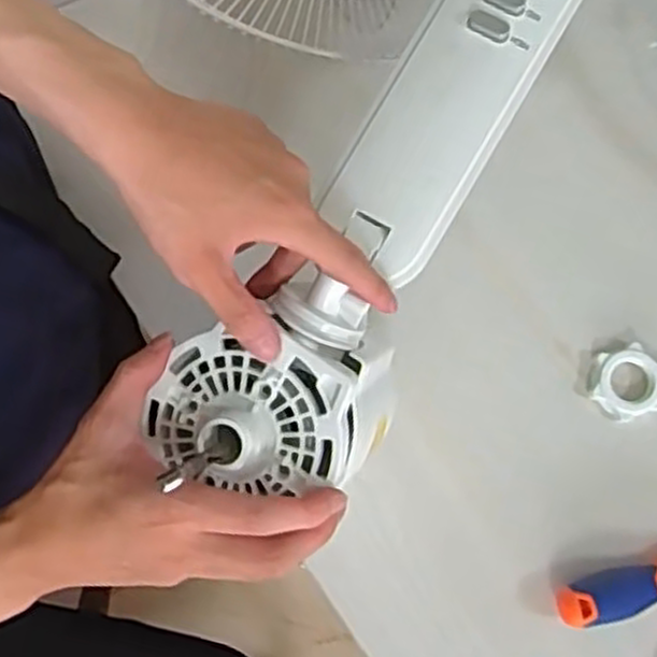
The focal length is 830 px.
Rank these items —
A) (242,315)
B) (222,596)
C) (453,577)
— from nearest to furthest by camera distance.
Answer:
(242,315), (453,577), (222,596)

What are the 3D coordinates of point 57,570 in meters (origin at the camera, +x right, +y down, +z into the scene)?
(-0.138, 0.123, 0.422)

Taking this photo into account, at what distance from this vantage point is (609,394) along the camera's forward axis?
0.59 meters

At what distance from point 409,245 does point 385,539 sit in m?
0.23

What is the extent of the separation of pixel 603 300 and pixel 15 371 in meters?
0.41

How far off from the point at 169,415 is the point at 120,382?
0.119ft

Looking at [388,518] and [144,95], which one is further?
[388,518]

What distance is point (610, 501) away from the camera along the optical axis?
588mm

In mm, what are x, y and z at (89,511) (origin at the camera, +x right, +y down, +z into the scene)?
(-120, 92, 416)

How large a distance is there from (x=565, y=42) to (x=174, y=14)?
30.0 centimetres

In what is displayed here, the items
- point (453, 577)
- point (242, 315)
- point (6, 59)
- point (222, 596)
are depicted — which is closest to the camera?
point (6, 59)

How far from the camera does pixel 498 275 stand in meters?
0.62

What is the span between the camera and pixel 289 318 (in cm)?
44.2

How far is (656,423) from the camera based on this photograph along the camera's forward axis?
0.60 metres

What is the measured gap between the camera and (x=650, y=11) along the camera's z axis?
63.0 cm

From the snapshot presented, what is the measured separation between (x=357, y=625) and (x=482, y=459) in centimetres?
14.5

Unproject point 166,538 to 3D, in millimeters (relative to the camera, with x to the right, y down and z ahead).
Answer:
(-82, 106, 419)

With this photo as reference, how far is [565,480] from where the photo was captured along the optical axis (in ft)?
1.95

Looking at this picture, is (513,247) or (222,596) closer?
(513,247)

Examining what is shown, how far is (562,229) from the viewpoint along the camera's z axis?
0.62 m

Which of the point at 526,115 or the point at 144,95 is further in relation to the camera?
the point at 526,115

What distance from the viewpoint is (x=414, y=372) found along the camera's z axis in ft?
2.01

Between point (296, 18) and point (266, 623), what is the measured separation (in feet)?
3.03
